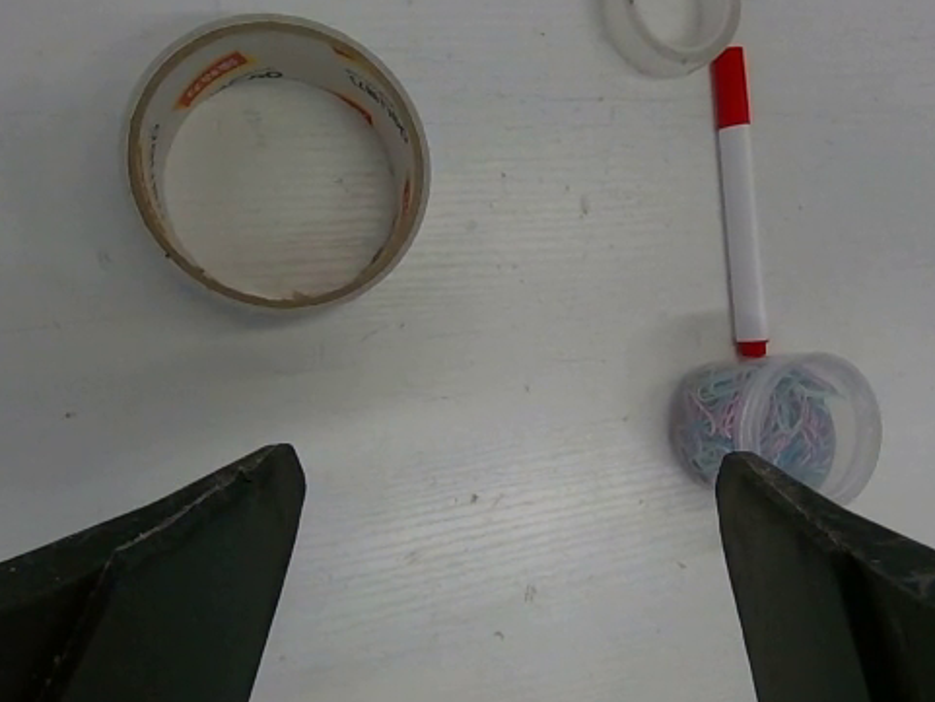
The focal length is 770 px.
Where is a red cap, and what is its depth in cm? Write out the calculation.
Location: (731, 90)
Edges: (725, 48), (734, 126)
Apparent span = sqrt((734 - 725)^2 + (126 - 48)^2) = 79 px
True span: about 3.1 cm
Depth = focal length * true span / apparent span = 770 * 3.1 / 79 = 30.2 cm
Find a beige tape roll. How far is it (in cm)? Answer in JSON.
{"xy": [278, 162], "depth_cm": 25.8}
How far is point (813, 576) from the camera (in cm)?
9.9
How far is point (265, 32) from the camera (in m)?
0.218
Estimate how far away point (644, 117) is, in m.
0.298
